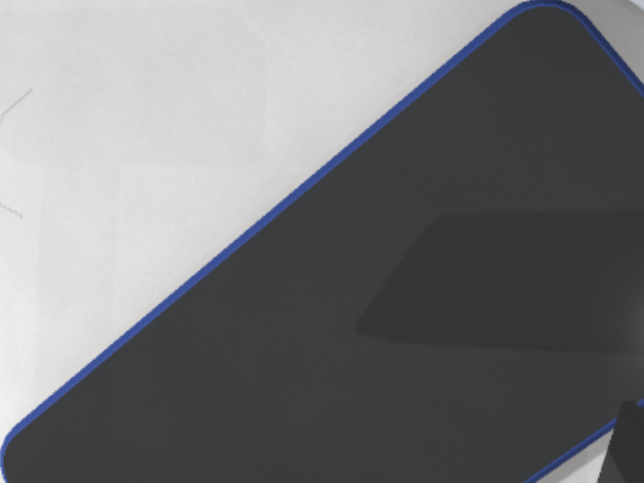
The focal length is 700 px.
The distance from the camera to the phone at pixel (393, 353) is 13.7 cm.
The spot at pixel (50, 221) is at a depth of 15.7 cm.
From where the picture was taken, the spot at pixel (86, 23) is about 15.4 cm away.
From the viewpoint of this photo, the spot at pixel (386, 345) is 13.7 cm away.
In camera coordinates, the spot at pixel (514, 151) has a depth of 13.2 cm.
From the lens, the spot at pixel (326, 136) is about 14.6 cm away.
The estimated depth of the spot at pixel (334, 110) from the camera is 14.6 cm.
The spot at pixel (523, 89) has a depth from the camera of 13.2 cm.
